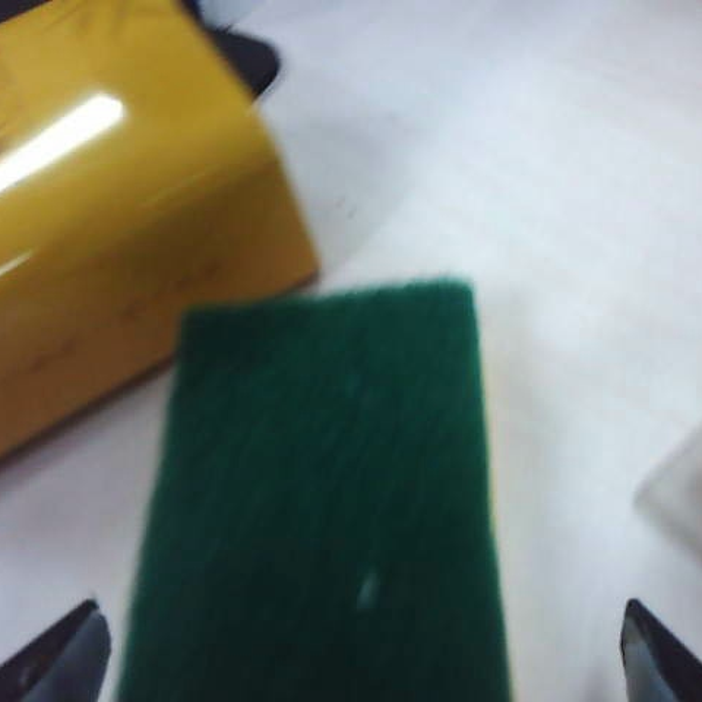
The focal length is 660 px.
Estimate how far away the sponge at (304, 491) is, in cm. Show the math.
True size ≈ 6.5 cm
Edge pixels: (154, 491), (487, 491)
Apparent size = 487 - 154 = 333 px
Distance = focal length * true size / apparent size = 660 * 6.5 / 333 = 12.9 cm
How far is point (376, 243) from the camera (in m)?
0.194
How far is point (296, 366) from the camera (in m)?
0.141
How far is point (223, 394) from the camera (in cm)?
14.0
